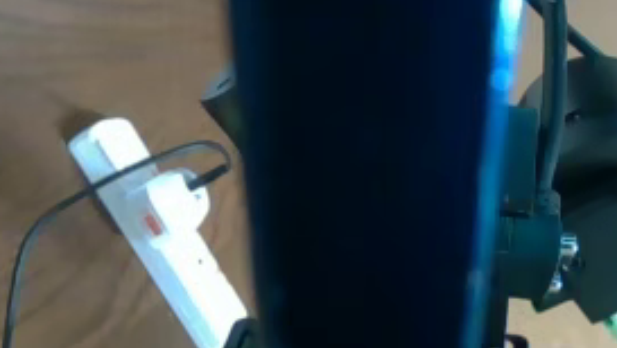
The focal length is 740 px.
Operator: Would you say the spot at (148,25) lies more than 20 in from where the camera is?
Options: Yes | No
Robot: Yes
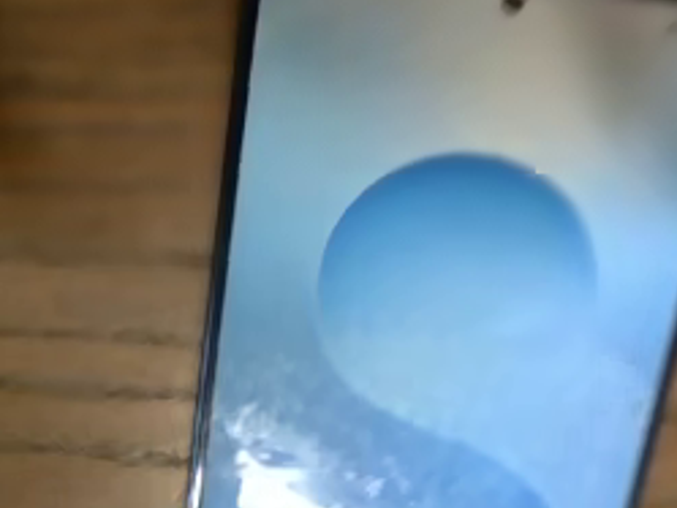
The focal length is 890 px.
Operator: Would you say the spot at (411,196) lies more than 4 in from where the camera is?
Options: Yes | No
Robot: Yes
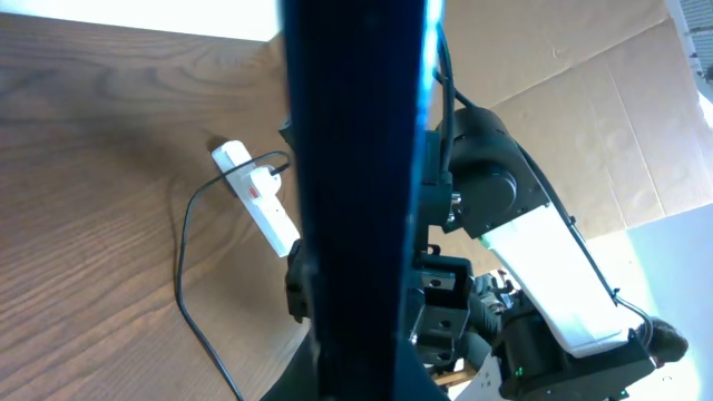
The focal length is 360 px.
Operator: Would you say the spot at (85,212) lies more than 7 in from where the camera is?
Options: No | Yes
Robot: Yes
